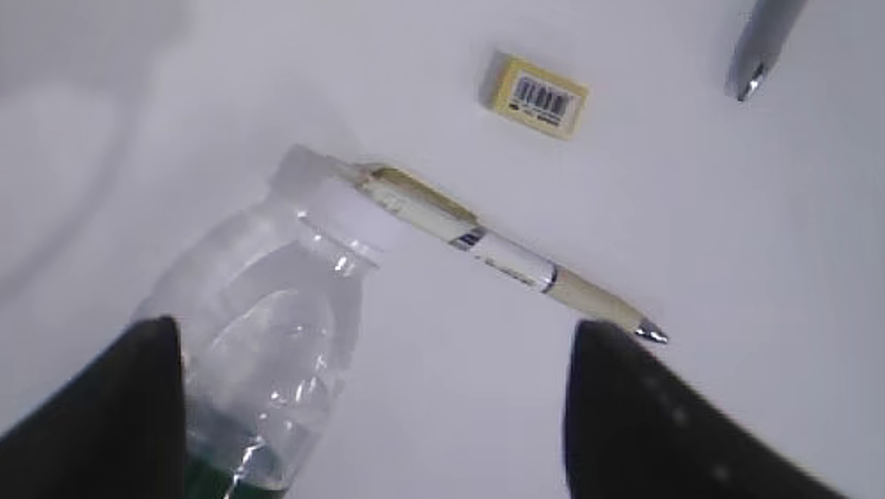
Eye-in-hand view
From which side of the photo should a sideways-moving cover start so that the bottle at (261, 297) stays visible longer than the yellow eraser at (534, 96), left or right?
right

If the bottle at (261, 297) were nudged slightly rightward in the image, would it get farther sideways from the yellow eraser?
no

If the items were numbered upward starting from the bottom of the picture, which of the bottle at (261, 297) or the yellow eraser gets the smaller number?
the bottle

